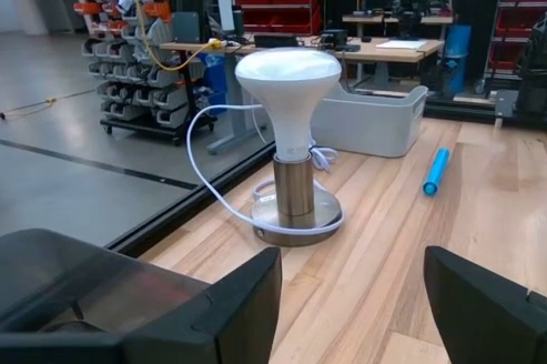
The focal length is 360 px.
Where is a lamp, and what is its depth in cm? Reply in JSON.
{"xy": [287, 77], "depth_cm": 29.2}
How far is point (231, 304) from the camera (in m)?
0.069
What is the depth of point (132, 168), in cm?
267.7
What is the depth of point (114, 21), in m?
2.843
